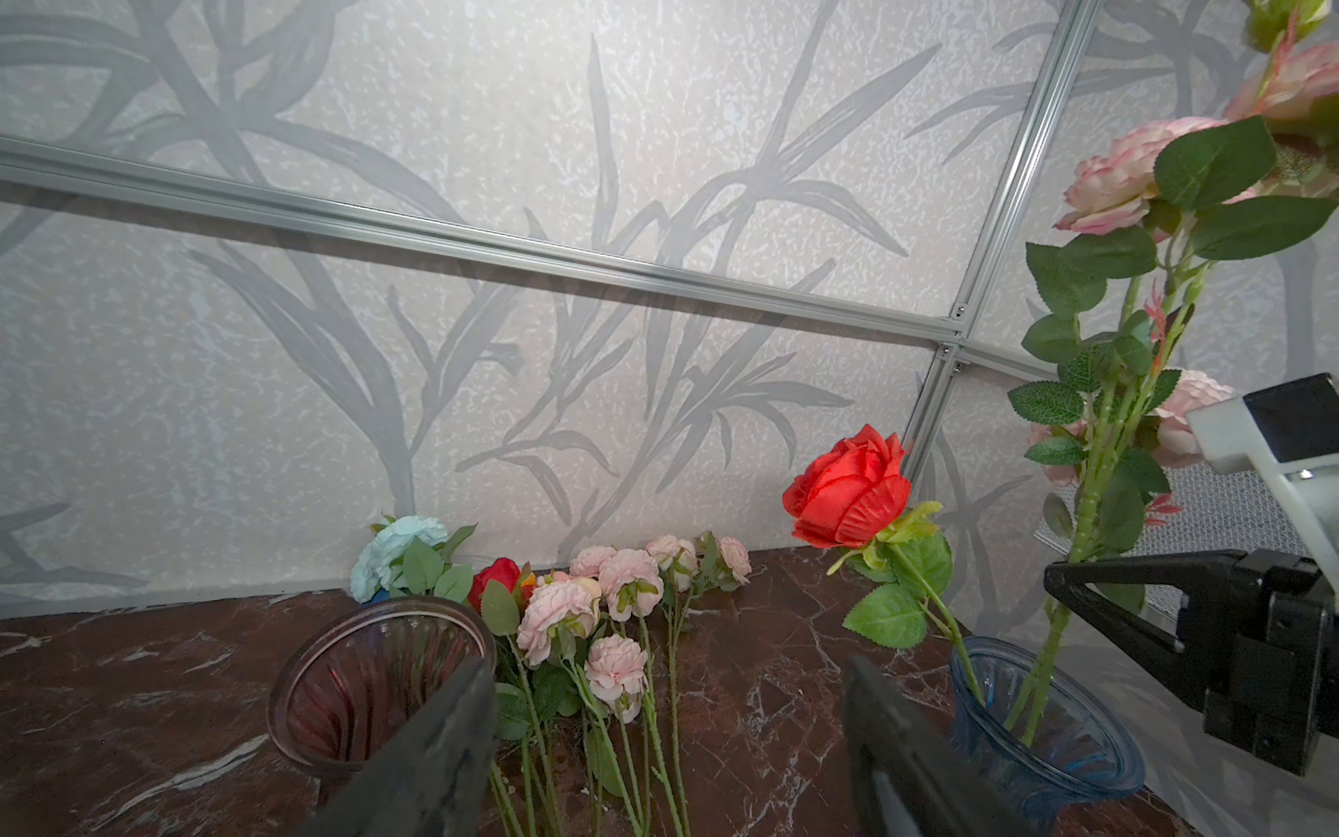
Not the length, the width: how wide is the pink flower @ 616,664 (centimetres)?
6
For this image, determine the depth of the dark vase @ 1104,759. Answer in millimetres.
281
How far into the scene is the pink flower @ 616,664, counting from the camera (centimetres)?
45
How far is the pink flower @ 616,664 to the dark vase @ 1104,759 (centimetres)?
36
